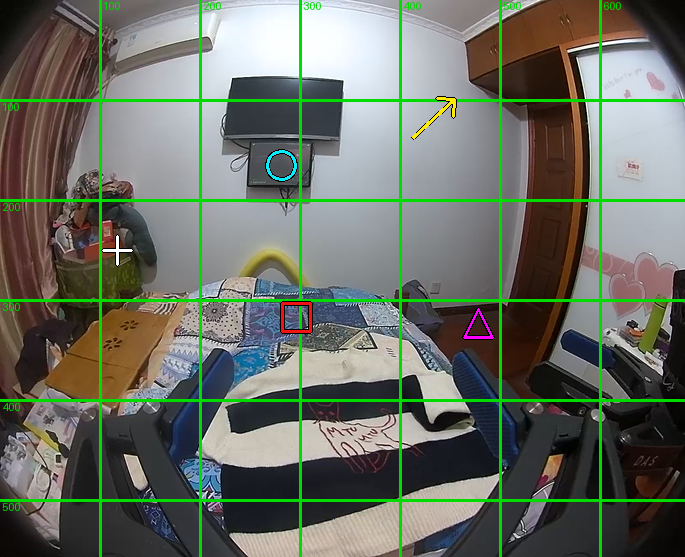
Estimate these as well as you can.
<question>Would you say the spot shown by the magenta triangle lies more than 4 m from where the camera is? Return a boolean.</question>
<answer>false</answer>
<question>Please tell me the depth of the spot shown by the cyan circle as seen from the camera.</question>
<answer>1.48 m</answer>
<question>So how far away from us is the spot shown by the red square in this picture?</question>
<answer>0.88 m</answer>
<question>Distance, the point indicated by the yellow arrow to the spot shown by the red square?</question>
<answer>2.02 m</answer>
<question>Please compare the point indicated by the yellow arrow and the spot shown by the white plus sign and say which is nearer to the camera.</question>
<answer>the spot shown by the white plus sign</answer>
